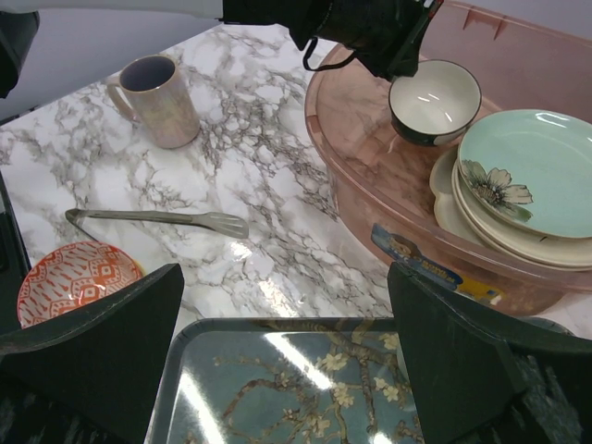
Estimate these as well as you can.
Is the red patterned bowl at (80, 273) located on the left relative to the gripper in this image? Yes.
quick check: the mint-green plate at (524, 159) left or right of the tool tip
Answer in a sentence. I'm going with right.
